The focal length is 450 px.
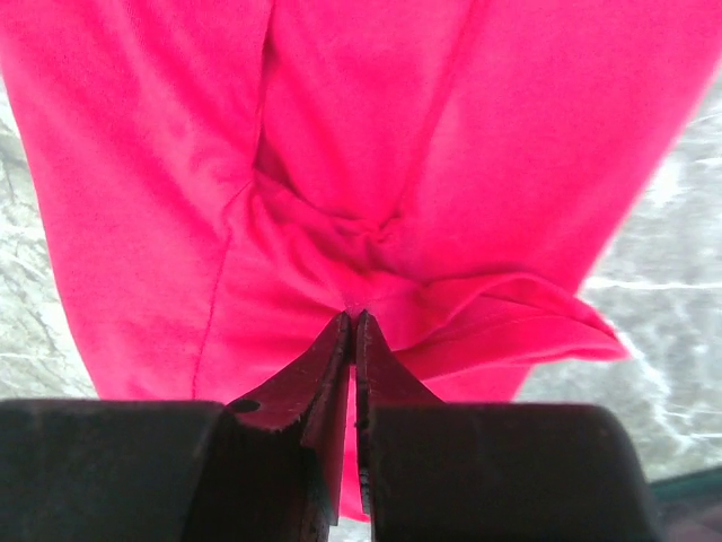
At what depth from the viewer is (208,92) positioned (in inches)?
5.79

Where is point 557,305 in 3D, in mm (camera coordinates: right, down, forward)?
(81, 16, 190)

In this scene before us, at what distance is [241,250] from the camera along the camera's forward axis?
0.572ft

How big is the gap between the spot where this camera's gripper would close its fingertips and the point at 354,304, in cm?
3.5

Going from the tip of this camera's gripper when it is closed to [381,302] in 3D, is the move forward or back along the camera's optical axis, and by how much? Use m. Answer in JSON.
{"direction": "forward", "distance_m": 0.039}

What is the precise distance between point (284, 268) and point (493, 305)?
0.09 meters

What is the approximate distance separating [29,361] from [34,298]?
0.144 feet

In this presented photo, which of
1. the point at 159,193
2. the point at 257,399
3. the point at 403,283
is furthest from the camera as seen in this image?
the point at 403,283

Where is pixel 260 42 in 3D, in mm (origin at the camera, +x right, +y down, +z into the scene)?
(-35, -71, 139)

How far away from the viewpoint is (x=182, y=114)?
0.480 feet

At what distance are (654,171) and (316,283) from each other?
5.72 inches

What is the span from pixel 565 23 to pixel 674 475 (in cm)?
32.3

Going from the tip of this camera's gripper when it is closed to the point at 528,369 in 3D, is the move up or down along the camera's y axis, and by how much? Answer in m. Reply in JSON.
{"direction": "down", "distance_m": 0.035}

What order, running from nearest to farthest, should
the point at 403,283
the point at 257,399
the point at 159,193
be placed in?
the point at 257,399 < the point at 159,193 < the point at 403,283

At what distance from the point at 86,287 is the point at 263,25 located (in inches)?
4.98

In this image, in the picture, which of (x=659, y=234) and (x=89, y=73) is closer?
(x=89, y=73)

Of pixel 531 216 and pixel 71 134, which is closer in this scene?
pixel 71 134

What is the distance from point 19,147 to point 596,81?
20.8cm

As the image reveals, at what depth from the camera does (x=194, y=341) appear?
0.635 ft

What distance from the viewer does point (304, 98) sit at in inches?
6.02

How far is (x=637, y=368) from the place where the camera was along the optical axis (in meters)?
0.25

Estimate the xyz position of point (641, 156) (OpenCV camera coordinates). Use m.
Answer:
(0.103, -0.043, 0.167)

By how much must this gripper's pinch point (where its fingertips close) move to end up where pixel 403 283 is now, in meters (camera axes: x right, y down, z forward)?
(0.019, -0.012, 0.038)

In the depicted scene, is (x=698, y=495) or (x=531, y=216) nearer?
(x=531, y=216)

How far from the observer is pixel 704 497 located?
303 mm

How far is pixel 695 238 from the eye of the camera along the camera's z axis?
0.20 meters

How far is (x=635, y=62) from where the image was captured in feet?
0.49
